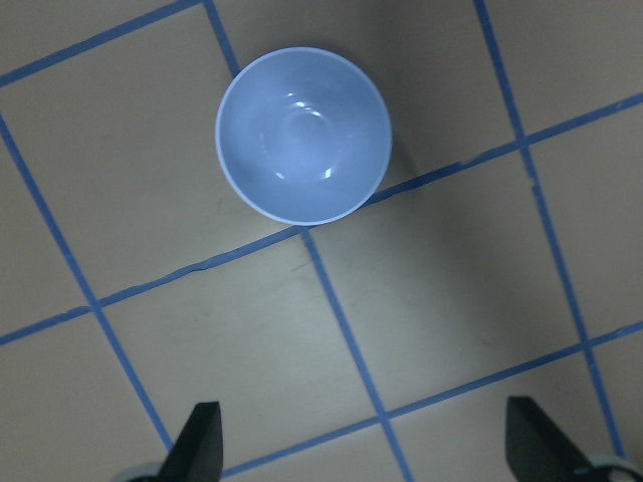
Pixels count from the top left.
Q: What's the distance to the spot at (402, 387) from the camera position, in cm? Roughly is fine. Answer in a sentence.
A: Along the camera's viewing axis, the spot at (402, 387) is 53 cm out.
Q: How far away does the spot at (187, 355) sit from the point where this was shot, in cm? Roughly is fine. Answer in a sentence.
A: Along the camera's viewing axis, the spot at (187, 355) is 52 cm out.
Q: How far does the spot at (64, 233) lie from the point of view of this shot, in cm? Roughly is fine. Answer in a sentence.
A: In this image, the depth of the spot at (64, 233) is roughly 48 cm.
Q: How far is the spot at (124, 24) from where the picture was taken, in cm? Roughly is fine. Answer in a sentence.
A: The spot at (124, 24) lies at roughly 45 cm from the camera.
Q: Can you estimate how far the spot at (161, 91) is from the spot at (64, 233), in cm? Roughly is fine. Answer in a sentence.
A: The estimated distance from the spot at (161, 91) to the spot at (64, 233) is 18 cm.
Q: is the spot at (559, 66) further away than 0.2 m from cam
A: Yes
